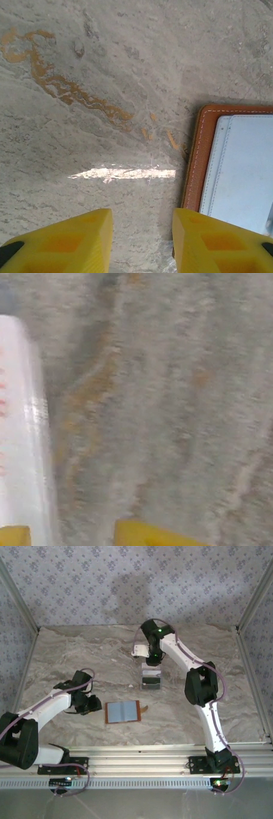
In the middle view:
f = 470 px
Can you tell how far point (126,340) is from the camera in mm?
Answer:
167 mm
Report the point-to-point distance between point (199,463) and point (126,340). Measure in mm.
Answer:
63 mm
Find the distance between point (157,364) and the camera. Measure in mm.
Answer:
176 mm
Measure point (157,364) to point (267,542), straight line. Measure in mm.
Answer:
108 mm
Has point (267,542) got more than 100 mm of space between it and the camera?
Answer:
Yes
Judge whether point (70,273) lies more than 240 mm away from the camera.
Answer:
No
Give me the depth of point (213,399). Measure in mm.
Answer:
190 mm
